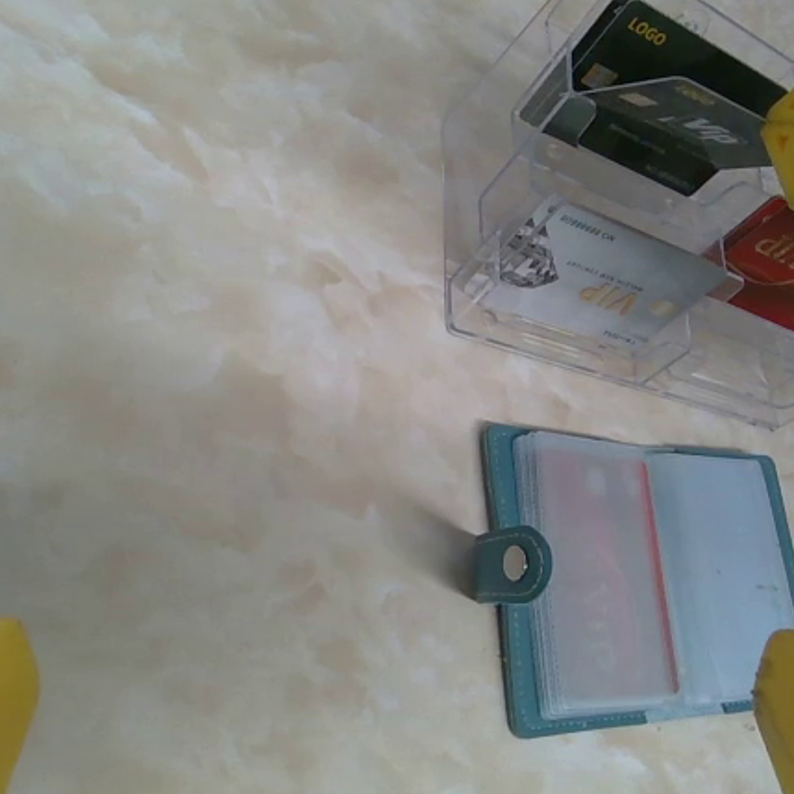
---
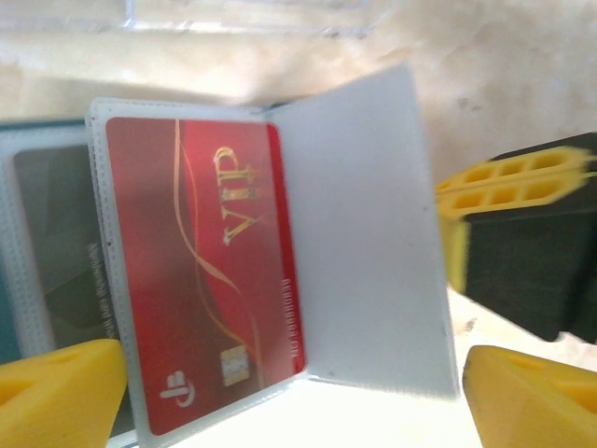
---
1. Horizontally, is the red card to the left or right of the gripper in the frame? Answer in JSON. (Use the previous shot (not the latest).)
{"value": "right"}
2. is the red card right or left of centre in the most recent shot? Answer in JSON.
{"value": "left"}
